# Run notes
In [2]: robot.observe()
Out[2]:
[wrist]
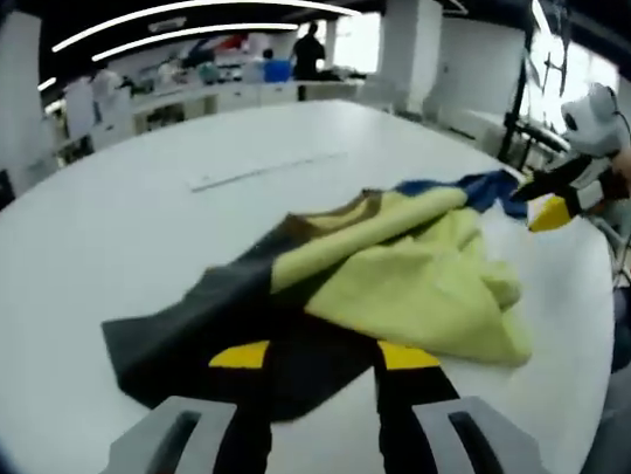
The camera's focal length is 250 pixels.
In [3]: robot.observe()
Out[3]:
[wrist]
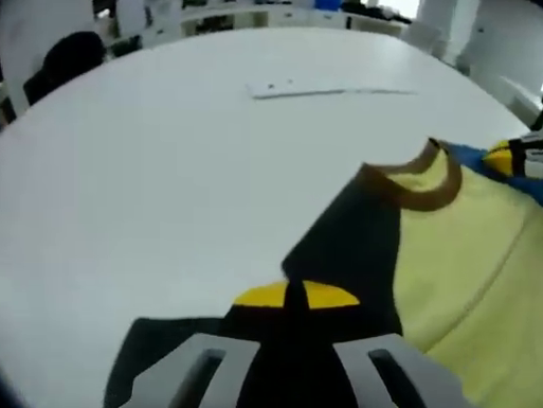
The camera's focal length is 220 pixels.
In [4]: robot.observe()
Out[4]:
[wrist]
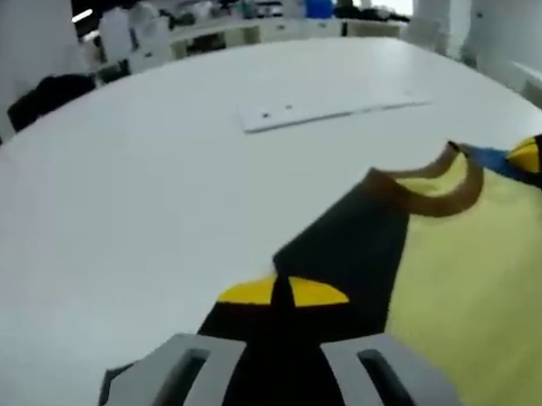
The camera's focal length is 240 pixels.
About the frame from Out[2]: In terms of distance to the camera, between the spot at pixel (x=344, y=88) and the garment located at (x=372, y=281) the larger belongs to the spot at pixel (x=344, y=88).
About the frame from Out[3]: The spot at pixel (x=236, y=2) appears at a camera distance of 3485 mm.
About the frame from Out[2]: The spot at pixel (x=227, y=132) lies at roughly 579 mm from the camera.
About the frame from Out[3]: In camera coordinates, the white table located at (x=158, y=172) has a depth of 189 mm.
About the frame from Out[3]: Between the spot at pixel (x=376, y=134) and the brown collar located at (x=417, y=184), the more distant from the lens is the spot at pixel (x=376, y=134).
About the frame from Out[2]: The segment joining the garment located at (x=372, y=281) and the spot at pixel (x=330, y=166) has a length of 274 mm.
